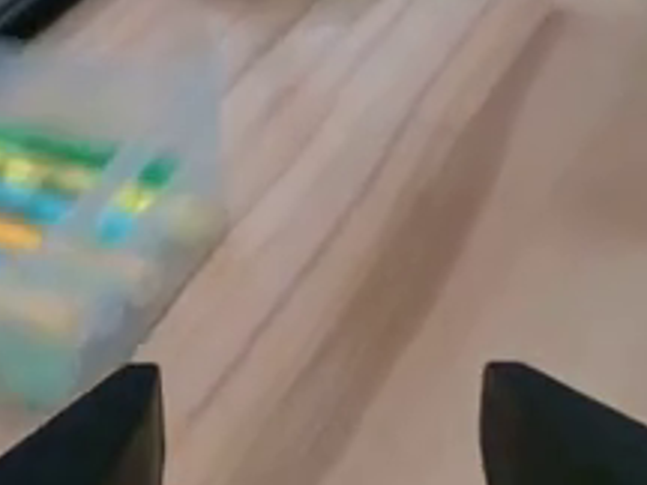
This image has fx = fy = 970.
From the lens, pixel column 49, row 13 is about 53.5cm away.
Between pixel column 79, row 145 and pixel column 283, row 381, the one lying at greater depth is pixel column 79, row 145.
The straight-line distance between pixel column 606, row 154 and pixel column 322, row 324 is 14.5cm.
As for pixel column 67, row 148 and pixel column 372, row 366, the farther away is pixel column 67, row 148.
